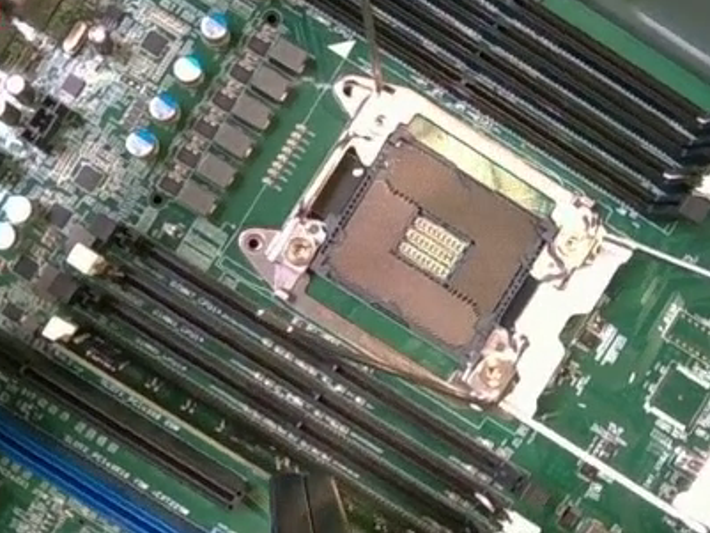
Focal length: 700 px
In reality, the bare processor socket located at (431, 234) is 58 millimetres wide.
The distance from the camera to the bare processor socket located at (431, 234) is 217 millimetres.
